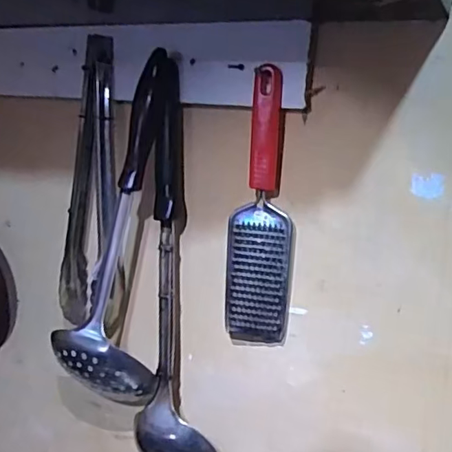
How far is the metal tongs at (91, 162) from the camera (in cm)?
51.7
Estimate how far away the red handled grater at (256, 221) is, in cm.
44.9
